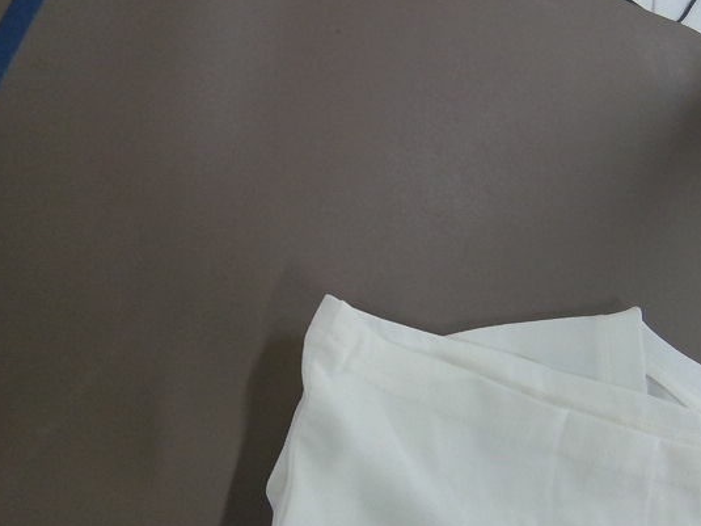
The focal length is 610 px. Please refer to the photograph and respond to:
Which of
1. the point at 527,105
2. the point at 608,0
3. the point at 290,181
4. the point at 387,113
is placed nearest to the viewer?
the point at 290,181

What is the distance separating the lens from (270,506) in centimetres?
21.6

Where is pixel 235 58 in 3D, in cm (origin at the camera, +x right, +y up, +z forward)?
(-5.0, 8.8, 26.7)

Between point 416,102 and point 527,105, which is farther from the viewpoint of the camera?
point 527,105

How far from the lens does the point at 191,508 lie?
205 millimetres

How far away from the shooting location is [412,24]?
0.310 m

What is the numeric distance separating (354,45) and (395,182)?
71 millimetres

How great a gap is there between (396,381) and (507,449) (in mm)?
58

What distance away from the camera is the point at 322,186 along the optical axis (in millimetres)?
263

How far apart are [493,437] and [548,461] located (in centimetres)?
2.9

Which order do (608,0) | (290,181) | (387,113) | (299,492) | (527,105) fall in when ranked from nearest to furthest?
(299,492) < (290,181) < (387,113) < (527,105) < (608,0)

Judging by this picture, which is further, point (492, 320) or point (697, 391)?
point (697, 391)

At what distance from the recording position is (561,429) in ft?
0.884

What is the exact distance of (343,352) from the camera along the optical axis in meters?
0.243

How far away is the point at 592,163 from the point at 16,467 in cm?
29.6

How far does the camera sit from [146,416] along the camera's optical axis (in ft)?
0.686

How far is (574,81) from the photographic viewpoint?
34.1 cm

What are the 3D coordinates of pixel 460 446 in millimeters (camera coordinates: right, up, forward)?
(45, -75, 249)

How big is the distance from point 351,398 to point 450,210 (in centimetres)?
10.1

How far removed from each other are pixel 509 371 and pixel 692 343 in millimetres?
117

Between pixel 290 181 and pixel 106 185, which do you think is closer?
pixel 106 185

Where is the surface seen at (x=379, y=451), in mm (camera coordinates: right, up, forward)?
(11, -73, 235)

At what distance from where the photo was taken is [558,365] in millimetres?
279
